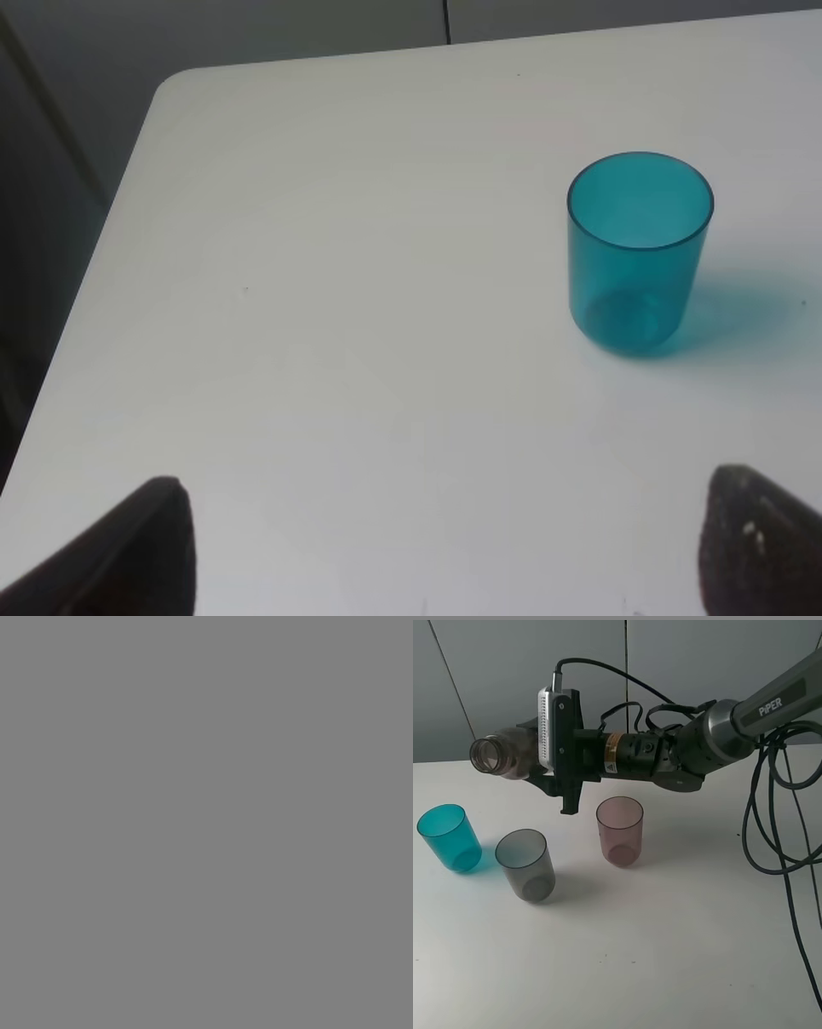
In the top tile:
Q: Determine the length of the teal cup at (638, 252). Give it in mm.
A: 120mm
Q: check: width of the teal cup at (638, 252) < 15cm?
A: yes
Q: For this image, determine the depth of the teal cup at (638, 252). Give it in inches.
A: 13in
